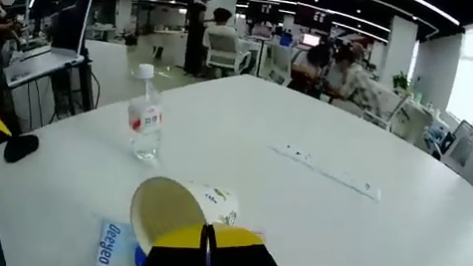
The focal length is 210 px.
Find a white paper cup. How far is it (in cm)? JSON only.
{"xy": [166, 205], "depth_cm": 13.8}
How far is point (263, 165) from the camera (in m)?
0.426
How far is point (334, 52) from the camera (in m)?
1.940
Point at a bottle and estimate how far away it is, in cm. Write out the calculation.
Position in the image: (144, 116)
Edges: (128, 111), (160, 111)
Size in the image = 160 − 128 = 32 px
Real size ≈ 5.8 cm
Depth = focal length × real size / size in the image = 210 × 5.8 / 32 = 38.1 cm
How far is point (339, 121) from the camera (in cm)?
72.8
